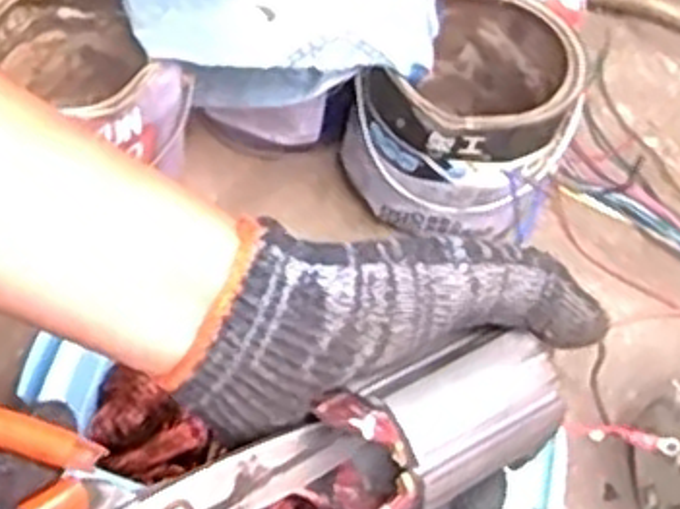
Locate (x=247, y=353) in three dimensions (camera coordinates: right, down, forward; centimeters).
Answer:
(-2.8, 3.0, 33.8)

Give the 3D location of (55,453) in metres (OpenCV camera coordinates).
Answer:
(-0.077, 0.054, 0.299)

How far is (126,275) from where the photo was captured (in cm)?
33.8

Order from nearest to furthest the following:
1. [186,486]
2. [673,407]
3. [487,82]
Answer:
[186,486] < [673,407] < [487,82]

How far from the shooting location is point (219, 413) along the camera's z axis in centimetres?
34.9

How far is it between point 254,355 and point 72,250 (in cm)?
6.4

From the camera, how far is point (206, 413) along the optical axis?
34.8cm

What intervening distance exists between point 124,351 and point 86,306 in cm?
1.9

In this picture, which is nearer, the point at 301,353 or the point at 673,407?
the point at 301,353

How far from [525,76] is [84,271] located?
25.50 inches

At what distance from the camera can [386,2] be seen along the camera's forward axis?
32.95 inches

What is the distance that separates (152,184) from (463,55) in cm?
64.4

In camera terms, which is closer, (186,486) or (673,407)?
(186,486)

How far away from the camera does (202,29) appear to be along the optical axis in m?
0.812

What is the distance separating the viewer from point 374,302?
341mm

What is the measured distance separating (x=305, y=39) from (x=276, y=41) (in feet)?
0.070

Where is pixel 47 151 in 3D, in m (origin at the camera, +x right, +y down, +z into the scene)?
(-0.090, -0.032, 0.338)

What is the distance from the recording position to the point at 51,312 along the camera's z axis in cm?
34.2

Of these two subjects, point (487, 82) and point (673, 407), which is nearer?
point (673, 407)

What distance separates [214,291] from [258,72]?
1.709 feet

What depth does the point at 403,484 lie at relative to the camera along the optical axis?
34.5 cm

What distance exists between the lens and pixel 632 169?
987mm

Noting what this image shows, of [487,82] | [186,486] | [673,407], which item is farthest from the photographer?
[487,82]
